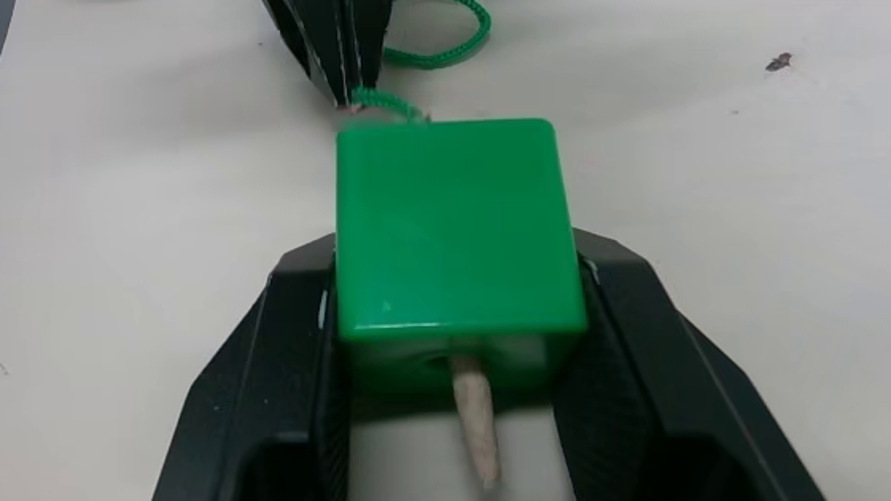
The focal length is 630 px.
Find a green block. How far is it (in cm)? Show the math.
Position in the image: (454, 231)
Edge pixels: (338, 260), (575, 252)
Size in the image = √((575 - 338)² + (260 - 252)²) = 237 px
Physical size ≈ 2.7 cm
Depth = focal length × physical size / size in the image = 630 × 2.7 / 237 = 7.2 cm
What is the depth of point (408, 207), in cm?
7.4
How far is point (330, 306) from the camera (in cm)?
7.2
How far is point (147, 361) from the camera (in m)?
0.093
